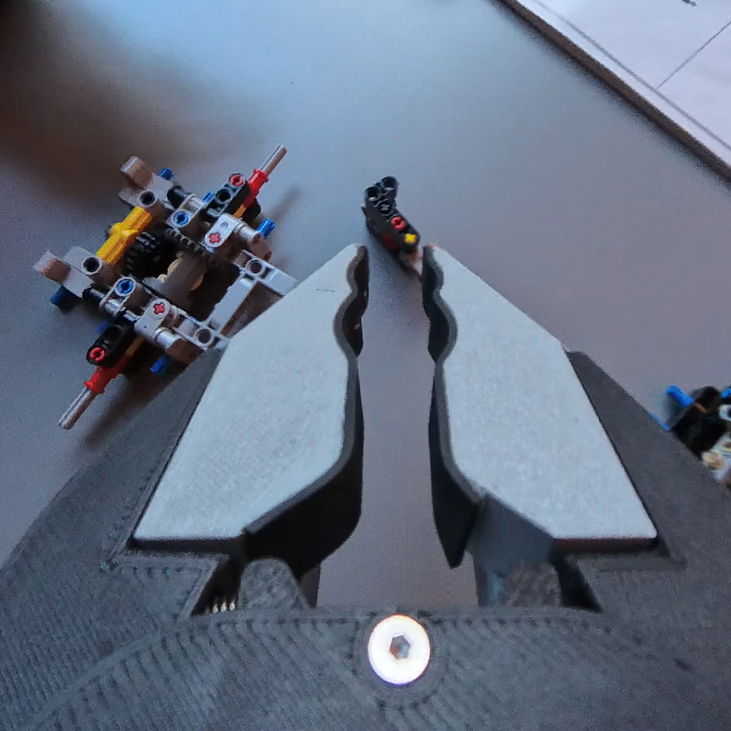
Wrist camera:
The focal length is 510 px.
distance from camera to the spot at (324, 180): 22.3 centimetres
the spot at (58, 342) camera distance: 21.0 centimetres
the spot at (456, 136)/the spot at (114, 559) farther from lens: the spot at (456, 136)
